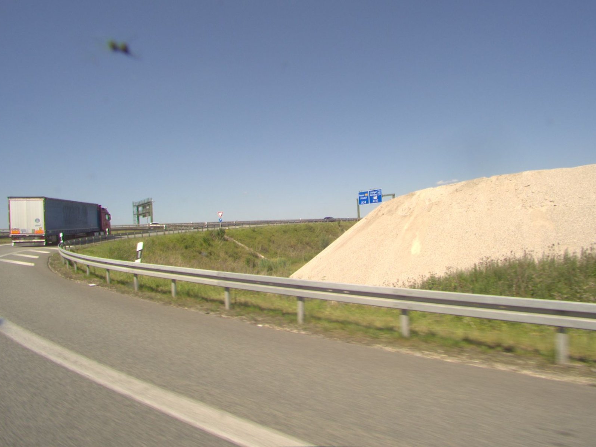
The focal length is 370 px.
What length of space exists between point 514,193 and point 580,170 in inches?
209

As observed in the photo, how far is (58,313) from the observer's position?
7453 mm

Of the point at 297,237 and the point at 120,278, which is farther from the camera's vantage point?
the point at 297,237

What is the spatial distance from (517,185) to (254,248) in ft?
141

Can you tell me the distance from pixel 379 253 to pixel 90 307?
26.5 meters

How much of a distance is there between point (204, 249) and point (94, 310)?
42.8m

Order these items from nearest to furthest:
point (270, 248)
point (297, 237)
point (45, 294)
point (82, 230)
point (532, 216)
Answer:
point (45, 294)
point (532, 216)
point (82, 230)
point (270, 248)
point (297, 237)

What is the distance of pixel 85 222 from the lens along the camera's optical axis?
40.4 meters

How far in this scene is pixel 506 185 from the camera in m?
31.4

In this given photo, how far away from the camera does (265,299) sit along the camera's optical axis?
9680 mm

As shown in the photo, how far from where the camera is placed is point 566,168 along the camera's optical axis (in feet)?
97.6

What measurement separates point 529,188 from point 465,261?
32.0ft

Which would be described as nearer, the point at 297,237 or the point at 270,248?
the point at 270,248

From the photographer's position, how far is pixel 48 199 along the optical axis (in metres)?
32.0

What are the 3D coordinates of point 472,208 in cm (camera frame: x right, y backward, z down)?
(1515, -3087, -122)

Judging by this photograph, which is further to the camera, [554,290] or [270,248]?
[270,248]

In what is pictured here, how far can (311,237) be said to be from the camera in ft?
260

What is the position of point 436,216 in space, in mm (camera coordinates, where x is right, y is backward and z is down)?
(12463, -32151, -569)

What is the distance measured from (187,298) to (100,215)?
136ft

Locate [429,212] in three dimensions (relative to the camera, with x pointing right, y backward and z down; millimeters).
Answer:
(12228, -33386, -1005)

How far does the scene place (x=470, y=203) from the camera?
3163 centimetres

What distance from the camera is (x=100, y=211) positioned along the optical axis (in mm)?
44965

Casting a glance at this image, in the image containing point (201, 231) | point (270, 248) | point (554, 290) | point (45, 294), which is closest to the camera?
point (45, 294)
